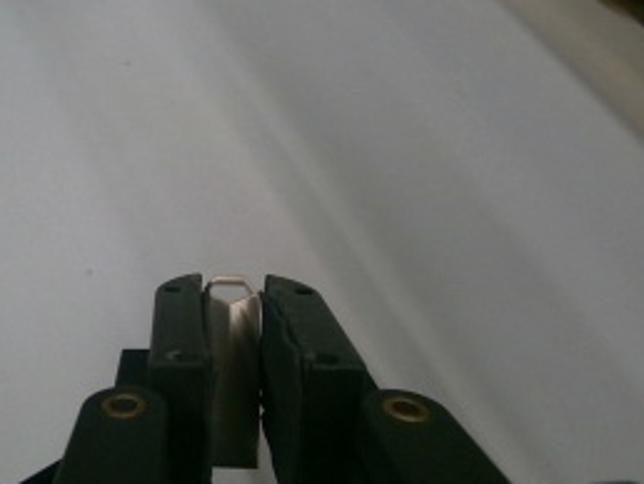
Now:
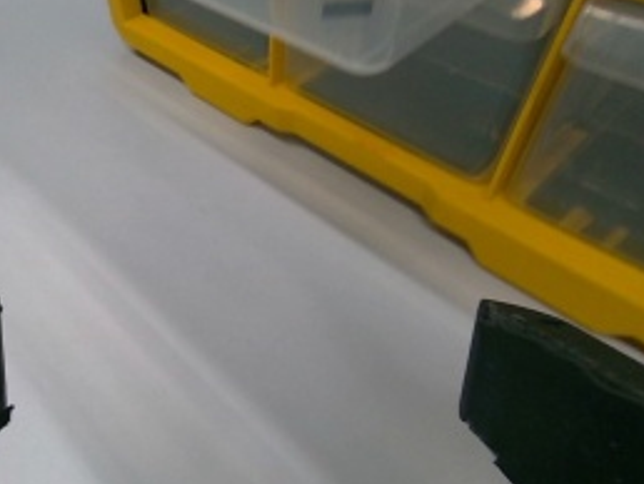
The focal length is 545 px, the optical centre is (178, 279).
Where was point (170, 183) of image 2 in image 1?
[409, 31]
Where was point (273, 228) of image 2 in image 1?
[569, 149]
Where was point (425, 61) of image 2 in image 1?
out of view
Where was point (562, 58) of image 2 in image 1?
out of view
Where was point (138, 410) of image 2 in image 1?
hidden
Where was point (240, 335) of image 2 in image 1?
[501, 318]
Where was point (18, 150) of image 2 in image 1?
out of view
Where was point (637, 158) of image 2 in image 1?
out of view
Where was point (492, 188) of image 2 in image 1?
out of view
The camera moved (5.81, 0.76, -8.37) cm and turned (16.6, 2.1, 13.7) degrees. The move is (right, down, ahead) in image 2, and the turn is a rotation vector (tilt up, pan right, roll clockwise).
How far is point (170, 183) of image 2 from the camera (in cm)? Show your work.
In image 1: (409, 31)
Lens distortion: small
Corrected for the turn = (409, 31) rotated by (-16.6, -2.1, -13.7) degrees = (325, 165)
Shift in x = 325 - 170 = 155 px
Pixels from centre = 325 - 178 = 147 px
Depth = (focal length * move right - pixels from centre * move ahead) / shift = (545 * 5.81 - 147 * (-8.37)) / 155 = (3166.45 - (-1230.39)) / 155 = 4396.84 / 155 = 28.4 cm
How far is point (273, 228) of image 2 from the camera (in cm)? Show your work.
In image 1: (569, 149)
Lens distortion: small
Corrected for the turn = (569, 149) rotated by (-16.6, -2.1, -13.7) degrees = (502, 229)
Shift in x = 502 - 273 = 229 px
Pixels from centre = 502 - 178 = 324 px
Depth = (focal length * move right - pixels from centre * move ahead) / shift = (545 * 5.81 - 324 * (-8.37)) / 229 = (3166.45 - (-2711.88)) / 229 = 5878.33 / 229 = 25.7 cm
